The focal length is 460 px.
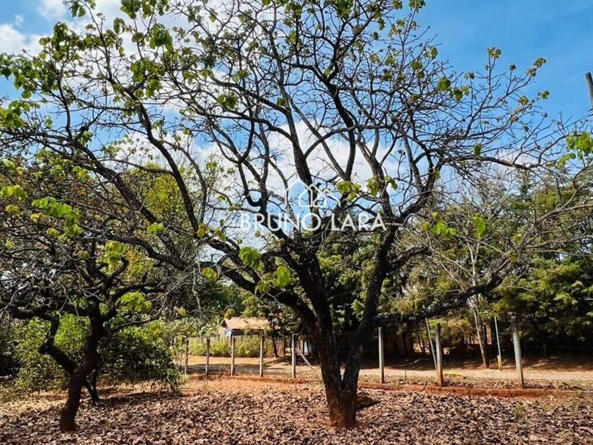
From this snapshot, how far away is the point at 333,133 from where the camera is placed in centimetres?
597

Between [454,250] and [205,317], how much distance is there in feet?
15.5

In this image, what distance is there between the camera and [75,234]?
3900 mm

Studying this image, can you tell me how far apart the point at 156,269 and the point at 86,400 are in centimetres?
464

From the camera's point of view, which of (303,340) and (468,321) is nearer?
(468,321)

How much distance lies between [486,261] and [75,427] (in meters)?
7.02

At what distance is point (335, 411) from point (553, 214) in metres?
3.76

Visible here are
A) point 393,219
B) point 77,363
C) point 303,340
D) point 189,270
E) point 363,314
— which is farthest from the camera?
point 303,340

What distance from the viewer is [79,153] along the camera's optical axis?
215 inches

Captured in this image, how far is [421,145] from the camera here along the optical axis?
18.1ft

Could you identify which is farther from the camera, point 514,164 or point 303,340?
point 303,340

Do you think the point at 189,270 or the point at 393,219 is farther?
the point at 393,219

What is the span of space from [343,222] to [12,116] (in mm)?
3815

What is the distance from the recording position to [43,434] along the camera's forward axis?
720cm

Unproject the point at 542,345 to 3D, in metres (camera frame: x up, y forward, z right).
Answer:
(-4.06, 15.15, 8.18)

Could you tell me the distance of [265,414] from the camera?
7.56m

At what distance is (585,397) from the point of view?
7644 millimetres

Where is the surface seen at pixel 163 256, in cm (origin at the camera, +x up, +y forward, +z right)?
(-41, 569, -161)

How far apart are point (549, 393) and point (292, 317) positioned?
10.9m

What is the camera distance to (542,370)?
13691 millimetres

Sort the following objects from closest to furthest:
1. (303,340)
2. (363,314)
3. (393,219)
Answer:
(393,219) < (363,314) < (303,340)

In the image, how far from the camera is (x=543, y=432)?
223 inches

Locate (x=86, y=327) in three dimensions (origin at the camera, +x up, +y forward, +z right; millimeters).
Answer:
(-2337, 10631, -4687)
